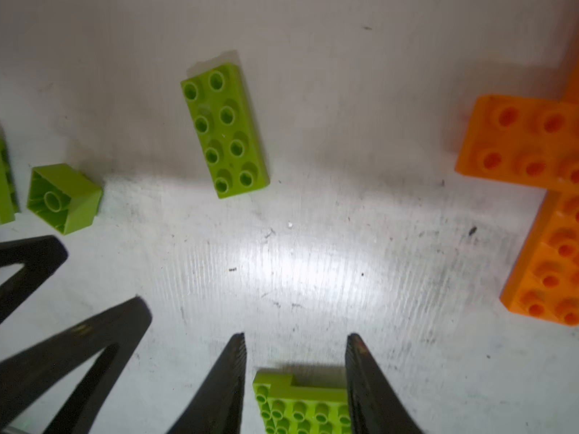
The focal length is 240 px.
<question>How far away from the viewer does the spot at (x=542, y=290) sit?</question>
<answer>12.4 centimeters</answer>
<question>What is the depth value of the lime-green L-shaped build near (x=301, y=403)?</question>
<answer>17.9 centimeters</answer>
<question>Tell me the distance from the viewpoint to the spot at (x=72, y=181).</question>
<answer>16.9 centimeters</answer>
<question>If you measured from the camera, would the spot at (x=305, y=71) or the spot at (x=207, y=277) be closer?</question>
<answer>The spot at (x=305, y=71)</answer>
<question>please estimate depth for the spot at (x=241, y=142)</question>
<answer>13.7 centimeters</answer>
